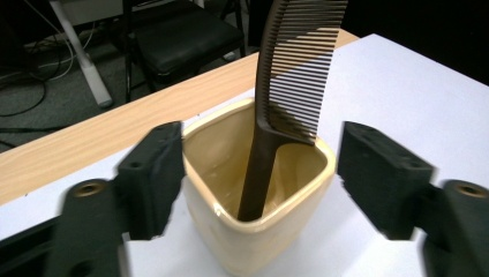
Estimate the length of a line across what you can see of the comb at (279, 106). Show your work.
True size ≈ 4.2 cm
Edge pixels: (255, 101), (318, 116)
Size in the image = √((318 - 255)² + (116 - 101)²) = 65 px
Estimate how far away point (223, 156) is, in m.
0.203
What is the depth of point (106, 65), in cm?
150.9
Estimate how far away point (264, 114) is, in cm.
16.8
